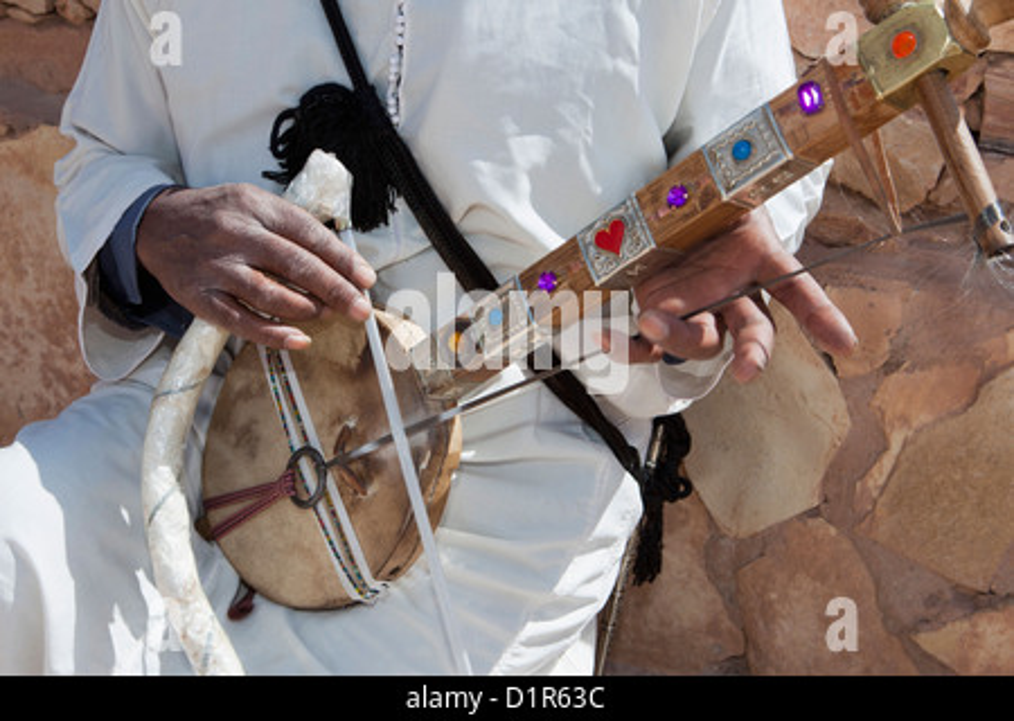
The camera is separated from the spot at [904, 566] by 1.286 meters.
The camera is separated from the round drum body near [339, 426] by 1.103 meters.
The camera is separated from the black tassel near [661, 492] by 1.264 meters.
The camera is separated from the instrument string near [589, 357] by 1.096 meters.
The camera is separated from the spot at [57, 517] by 1.089 meters.
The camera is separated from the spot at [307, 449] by 1.102 meters.
